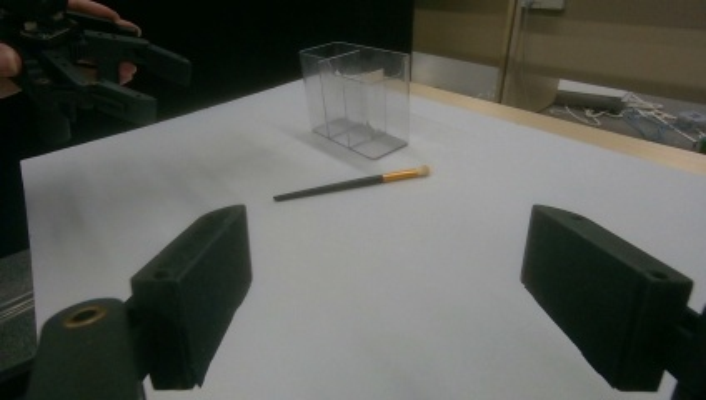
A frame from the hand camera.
**Question:** Tell me which of the spot at (638, 240) and the gold ferrule at (398, 175) sits nearer to the lens.
**Answer:** It's the spot at (638, 240).

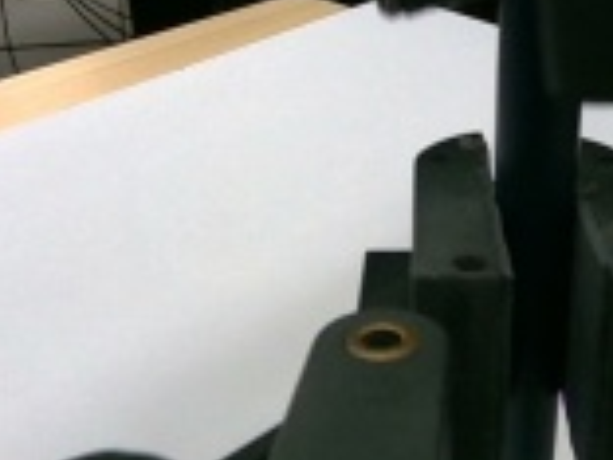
**Question:** Tell me which of the spot at (355, 375) and the spot at (214, 41) sits nearer to the lens.
**Answer:** It's the spot at (355, 375).

